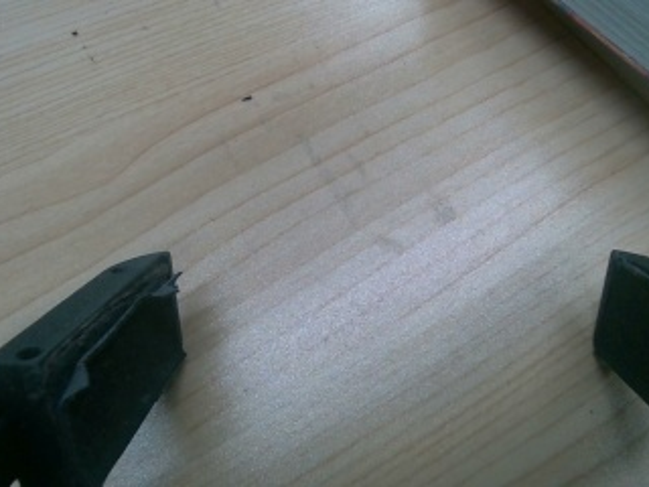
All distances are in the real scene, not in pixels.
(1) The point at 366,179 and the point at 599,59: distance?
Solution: 8.2 centimetres
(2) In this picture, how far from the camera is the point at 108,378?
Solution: 6.6 centimetres
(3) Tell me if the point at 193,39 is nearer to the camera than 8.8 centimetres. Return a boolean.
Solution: False
